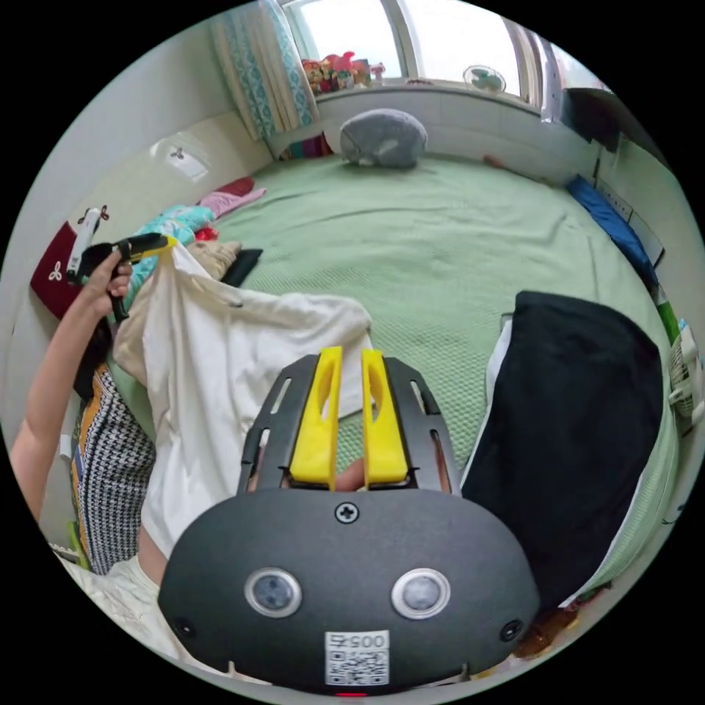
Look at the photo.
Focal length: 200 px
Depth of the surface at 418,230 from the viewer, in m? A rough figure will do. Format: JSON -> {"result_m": 0.46}
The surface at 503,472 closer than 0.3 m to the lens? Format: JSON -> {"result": true}
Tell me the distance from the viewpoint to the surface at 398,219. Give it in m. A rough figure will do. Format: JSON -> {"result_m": 0.51}
